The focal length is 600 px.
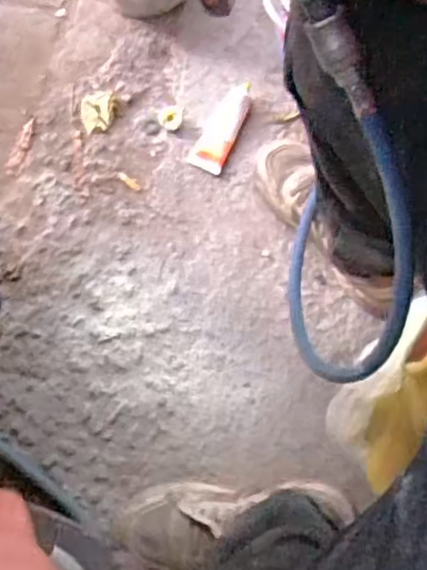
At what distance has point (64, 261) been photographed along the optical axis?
0.881 meters

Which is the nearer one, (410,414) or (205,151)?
(410,414)

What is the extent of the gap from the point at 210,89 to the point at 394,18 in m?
0.574

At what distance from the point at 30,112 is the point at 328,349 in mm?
583

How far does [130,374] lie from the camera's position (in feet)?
2.775

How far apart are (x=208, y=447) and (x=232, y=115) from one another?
0.471 metres

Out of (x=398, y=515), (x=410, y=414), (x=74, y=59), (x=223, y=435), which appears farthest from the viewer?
(x=74, y=59)

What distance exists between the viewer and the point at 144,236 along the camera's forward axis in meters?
0.884

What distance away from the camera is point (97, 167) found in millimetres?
903

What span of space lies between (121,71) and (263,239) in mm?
358

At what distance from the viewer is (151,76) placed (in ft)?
3.055

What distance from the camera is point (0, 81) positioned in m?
0.928

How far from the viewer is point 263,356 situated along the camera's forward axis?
840mm

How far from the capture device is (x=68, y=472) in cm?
82.3

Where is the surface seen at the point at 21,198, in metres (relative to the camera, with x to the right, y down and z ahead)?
(-0.290, -0.131, 0.905)

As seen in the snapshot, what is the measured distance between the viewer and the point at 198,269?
0.872 meters

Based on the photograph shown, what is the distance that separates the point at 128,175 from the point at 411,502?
2.052ft

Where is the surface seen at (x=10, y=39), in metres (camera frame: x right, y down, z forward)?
(-0.344, -0.414, 0.972)

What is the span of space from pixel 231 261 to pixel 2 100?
17.65 inches

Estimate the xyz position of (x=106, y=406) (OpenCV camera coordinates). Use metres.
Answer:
(-0.143, 0.157, 0.842)

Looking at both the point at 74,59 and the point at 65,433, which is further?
the point at 74,59

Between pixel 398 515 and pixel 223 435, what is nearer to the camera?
pixel 398 515

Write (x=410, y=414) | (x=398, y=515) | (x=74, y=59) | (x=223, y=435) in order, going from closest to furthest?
1. (x=398, y=515)
2. (x=410, y=414)
3. (x=223, y=435)
4. (x=74, y=59)
